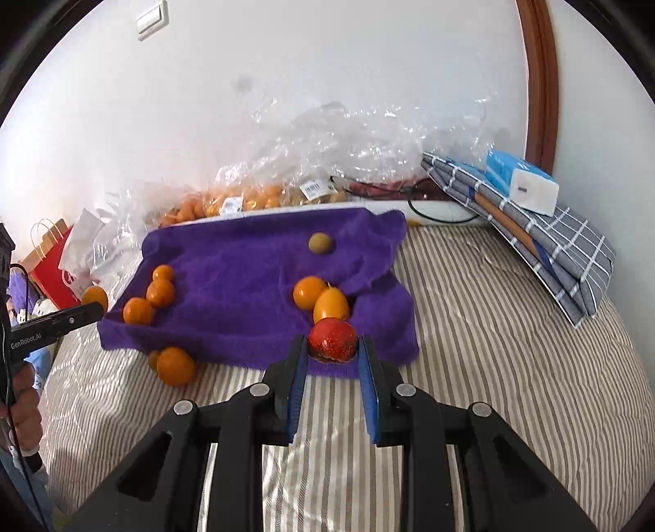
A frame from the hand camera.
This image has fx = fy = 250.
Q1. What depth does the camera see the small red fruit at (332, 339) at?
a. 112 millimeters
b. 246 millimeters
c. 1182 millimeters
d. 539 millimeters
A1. a. 112 millimeters

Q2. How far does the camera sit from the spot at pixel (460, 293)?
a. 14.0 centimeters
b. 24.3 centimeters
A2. b. 24.3 centimeters

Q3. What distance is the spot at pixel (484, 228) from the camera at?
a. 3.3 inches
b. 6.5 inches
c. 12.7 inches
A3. c. 12.7 inches

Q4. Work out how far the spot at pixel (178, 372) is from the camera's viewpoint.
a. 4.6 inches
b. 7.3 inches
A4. b. 7.3 inches

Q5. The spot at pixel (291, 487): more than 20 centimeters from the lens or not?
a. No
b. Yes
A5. a. No

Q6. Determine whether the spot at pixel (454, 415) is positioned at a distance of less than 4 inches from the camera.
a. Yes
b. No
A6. a. Yes

